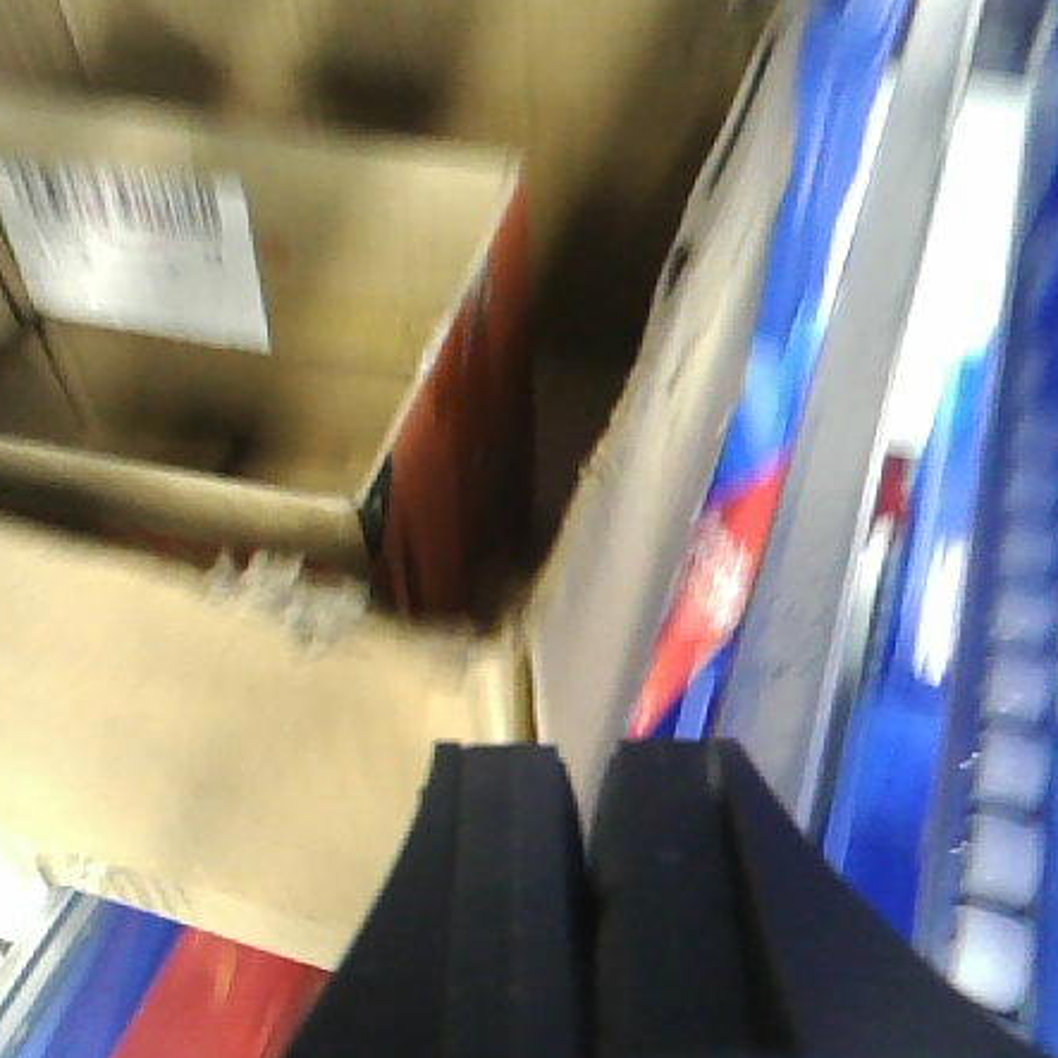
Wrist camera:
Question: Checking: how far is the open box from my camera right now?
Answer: 24.1 centimetres

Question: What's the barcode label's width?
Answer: 9.8 centimetres

